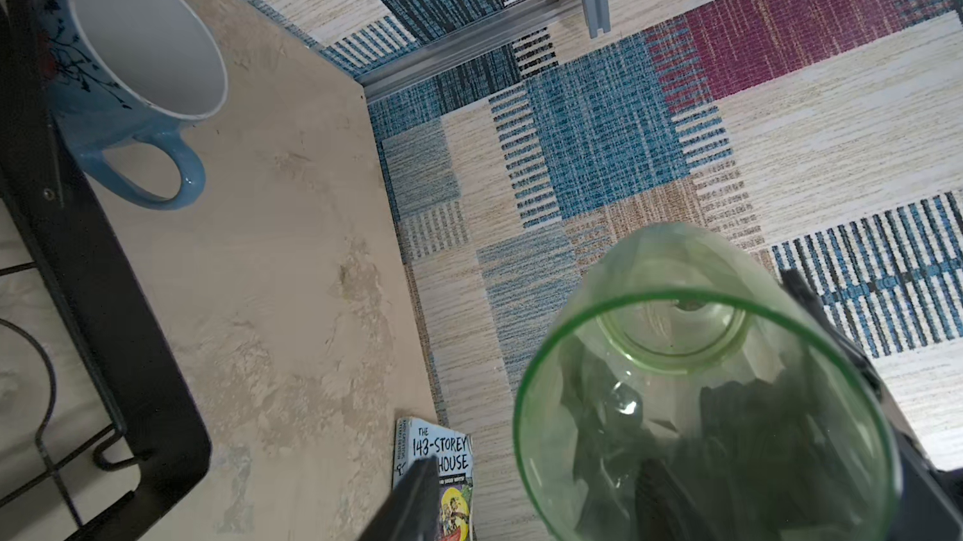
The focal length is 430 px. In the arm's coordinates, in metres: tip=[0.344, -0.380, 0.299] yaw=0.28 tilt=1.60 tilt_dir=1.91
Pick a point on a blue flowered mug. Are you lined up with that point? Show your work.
Blue flowered mug: pixel (133, 99)
Spot straight below the gripper: below the image
Gap right in the image ≈ -0.132 m
Gap up in the image ≈ 0.155 m
Image right, in the arm's axes = (cos(yaw), sin(yaw)) = (cos(0.28), sin(0.28)) = (0.961, 0.276)
Image up, in the arm's axes = (-sin(yaw), cos(yaw)) = (-0.276, 0.961)
Move = gap right × image right + gap up × image up = -0.132 × (0.961, 0.276) + 0.155 × (-0.276, 0.961) = (-0.170, 0.113) m
Goal = tip + move = (0.344, -0.380) + (-0.170, 0.113) = (0.174, -0.267) m
Distance to move = √((-0.170)² + 0.113²) = 0.204 m
Lined up (within 0.02 m)? 0.204 ≥ 0.02, so no
